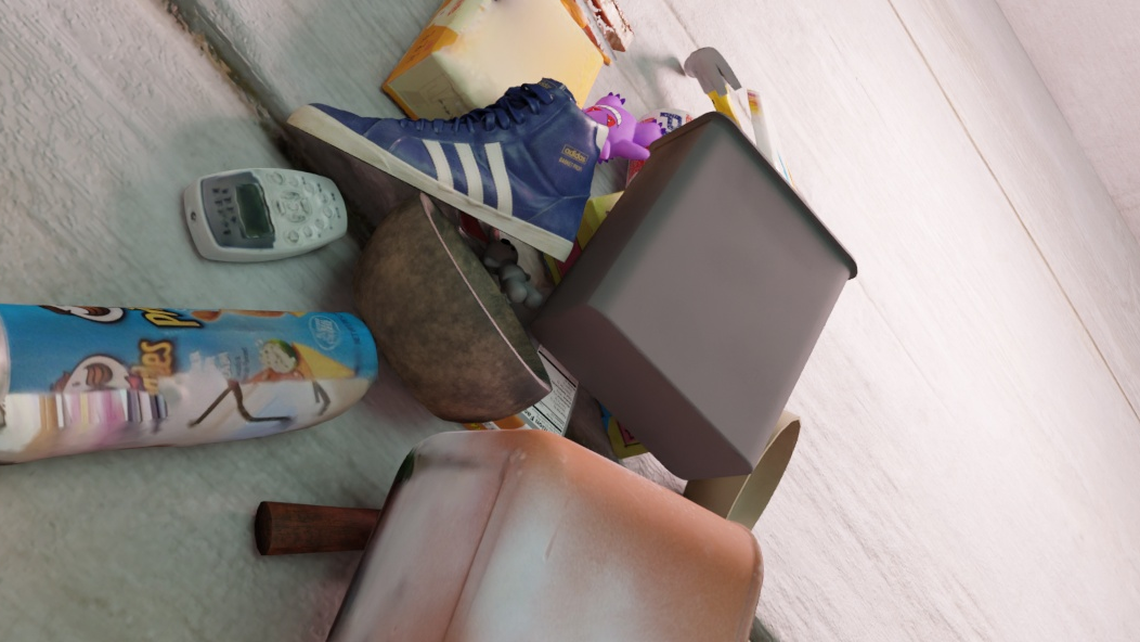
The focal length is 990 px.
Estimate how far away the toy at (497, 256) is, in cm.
78.4
